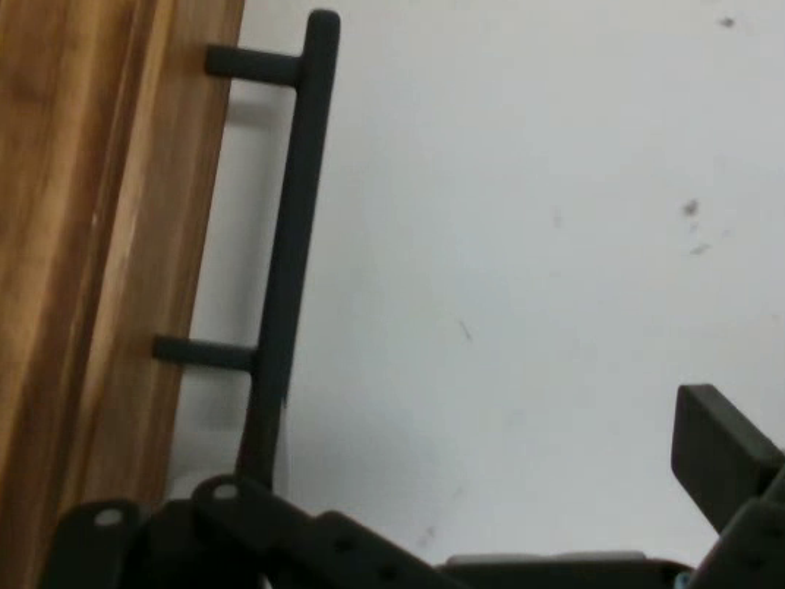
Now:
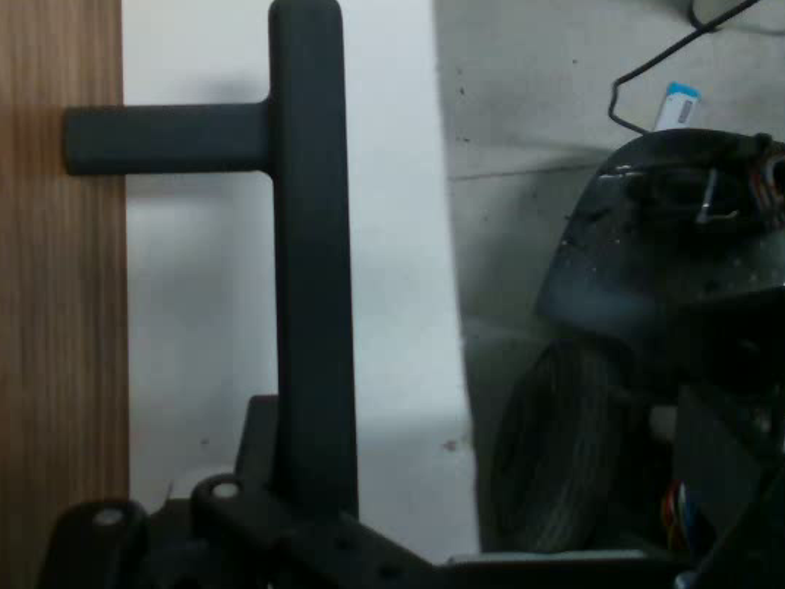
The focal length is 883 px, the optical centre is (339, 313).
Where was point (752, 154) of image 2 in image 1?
out of view
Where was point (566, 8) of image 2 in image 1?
out of view
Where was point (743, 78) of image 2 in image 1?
out of view
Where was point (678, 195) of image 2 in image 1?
out of view
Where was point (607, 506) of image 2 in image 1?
out of view
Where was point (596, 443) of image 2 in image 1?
out of view
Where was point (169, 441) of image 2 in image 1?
[763, 327]
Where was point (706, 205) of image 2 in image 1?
out of view
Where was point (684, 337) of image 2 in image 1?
out of view
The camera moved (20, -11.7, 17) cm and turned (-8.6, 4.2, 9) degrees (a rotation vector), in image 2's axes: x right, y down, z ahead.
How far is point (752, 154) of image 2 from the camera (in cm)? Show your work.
In image 1: out of view, so can't triangulate
Estimated depth ≈ 60.0 cm
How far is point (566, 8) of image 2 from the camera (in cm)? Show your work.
In image 1: out of view, so can't triangulate
Estimated depth ≈ 78.9 cm
